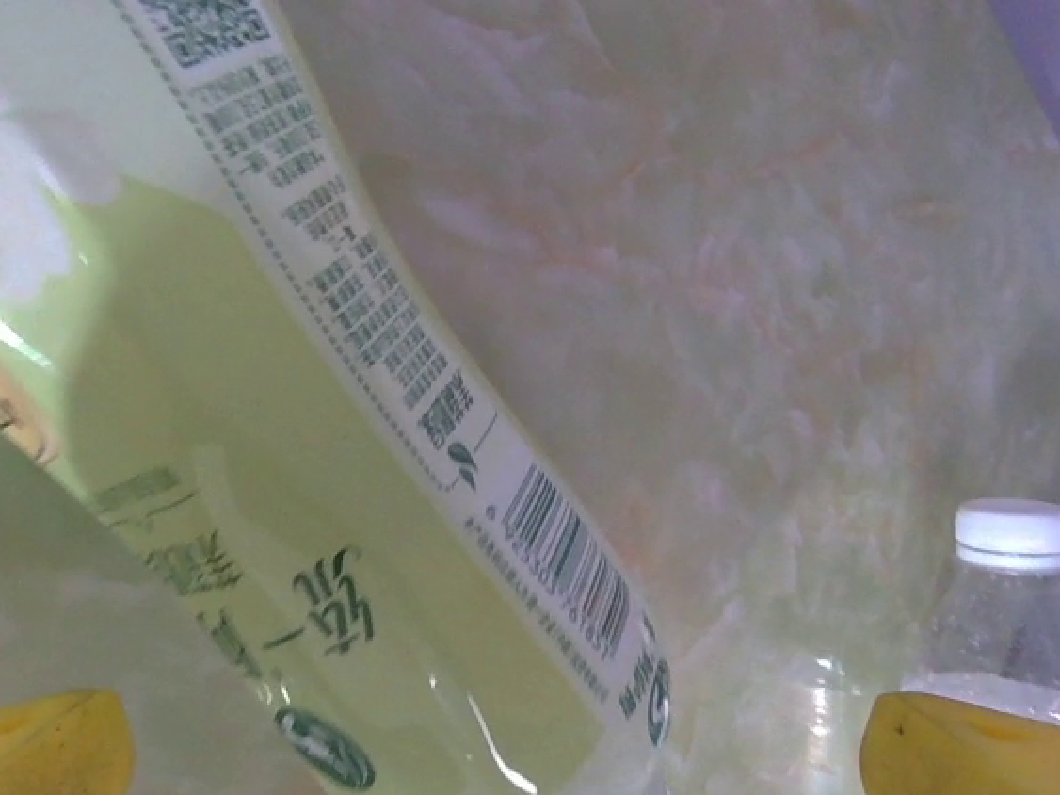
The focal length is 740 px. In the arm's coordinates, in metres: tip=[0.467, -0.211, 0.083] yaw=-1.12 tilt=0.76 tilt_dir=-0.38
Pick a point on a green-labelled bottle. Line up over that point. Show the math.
Green-labelled bottle: pixel (356, 564)
Where the gripper would land: (481, 676)
Gap right in the image ≈ -0.017 m
Gap up in the image ≈ 0.016 m
Image right, in the arm's axes = (cos(yaw), sin(yaw)) = (cos(-1.12), sin(-1.12)) = (0.436, -0.900)
Image up, in the arm's axes = (-sin(yaw), cos(yaw)) = (0.900, 0.436)
Move = gap right × image right + gap up × image up = -0.017 × (0.436, -0.900) + 0.016 × (0.900, 0.436) = (0.007, 0.022) m
New position = tip + move = (0.467, -0.211) + (0.007, 0.022) = (0.474, -0.189) m
Distance to move = √(0.007² + 0.022²) = 0.023 m
Lined up to begin with (within 0.02 m)? 0.023 ≥ 0.02, so no
